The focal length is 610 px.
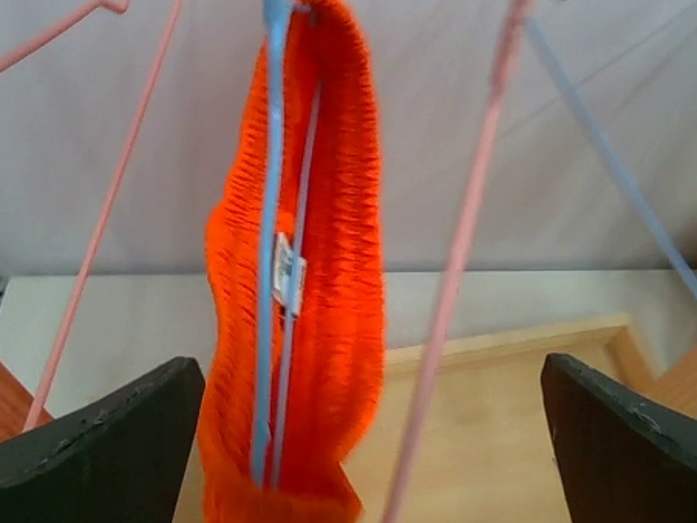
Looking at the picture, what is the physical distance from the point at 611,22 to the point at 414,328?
0.364 metres

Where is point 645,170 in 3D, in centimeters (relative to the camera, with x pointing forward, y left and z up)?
(61.8, -31.0, 9.5)

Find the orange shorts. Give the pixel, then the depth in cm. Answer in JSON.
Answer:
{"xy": [334, 248], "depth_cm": 31.9}

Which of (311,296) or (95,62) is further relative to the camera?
(95,62)

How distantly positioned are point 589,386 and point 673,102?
52.6 centimetres

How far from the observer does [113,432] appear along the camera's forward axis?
0.100 m

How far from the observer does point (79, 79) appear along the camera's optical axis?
0.503m

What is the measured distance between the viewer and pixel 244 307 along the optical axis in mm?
226

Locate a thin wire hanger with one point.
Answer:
(271, 232)

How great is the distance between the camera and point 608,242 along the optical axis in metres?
0.715

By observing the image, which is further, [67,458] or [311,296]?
[311,296]

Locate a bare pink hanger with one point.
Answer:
(110, 186)

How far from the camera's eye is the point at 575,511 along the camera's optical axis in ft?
0.398

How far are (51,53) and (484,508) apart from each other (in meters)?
0.539

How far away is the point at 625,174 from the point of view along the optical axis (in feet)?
2.036

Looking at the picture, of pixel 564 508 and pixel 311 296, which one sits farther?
pixel 564 508

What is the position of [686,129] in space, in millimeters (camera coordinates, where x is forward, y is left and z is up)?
(574, -329, 129)

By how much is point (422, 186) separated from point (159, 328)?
0.326 meters

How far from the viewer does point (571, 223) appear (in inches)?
26.92

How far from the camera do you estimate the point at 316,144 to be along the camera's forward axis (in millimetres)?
324
